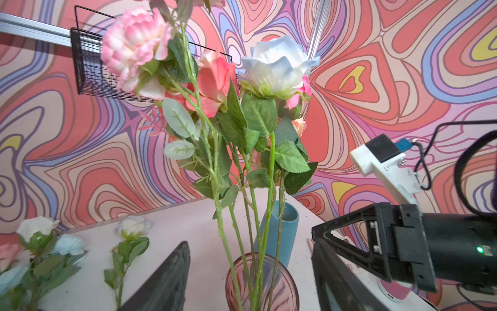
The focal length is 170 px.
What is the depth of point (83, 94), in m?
0.421
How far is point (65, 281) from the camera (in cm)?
36.9
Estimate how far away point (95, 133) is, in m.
0.460
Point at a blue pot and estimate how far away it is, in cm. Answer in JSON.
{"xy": [290, 214], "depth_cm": 41.5}
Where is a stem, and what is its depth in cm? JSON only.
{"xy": [282, 179], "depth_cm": 22.5}
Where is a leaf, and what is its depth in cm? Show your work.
Position in the image: (290, 160)
Endpoints: (280, 143), (298, 172)
Apparent size = √((298 - 280)² + (172 - 143)²) = 34 px
Real size ≈ 3.9 cm
Distance = focal length · real size / apparent size = 170 · 3.9 / 34 = 19.5 cm
